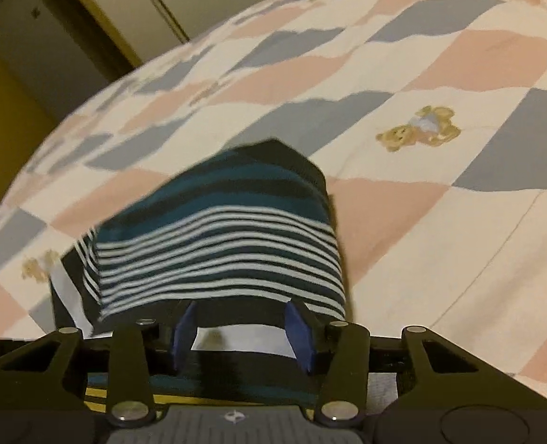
From where this photo was taken, how far away is the garment near (224, 238)?
(1) 5 inches
(2) 8 inches
Answer:
(2) 8 inches
From where this photo was taken, how far away is the point at (13, 79)?
(1) 67 inches
(2) 142 inches
Answer:
(1) 67 inches
From where this photo was taken, how far away is the point at (16, 188)?
(1) 115 inches
(2) 61 inches
(3) 17 inches
(4) 32 inches
Answer:
(4) 32 inches
From where this photo was taken, how far away is the point at (168, 204)?
(1) 18 inches
(2) 3 inches
(3) 5 inches
(4) 10 inches
Answer:
(4) 10 inches
From where this photo was taken, how far away is the point at (365, 68)?
(1) 4 inches
(2) 15 inches
(3) 7 inches
(4) 10 inches
Answer:
(2) 15 inches
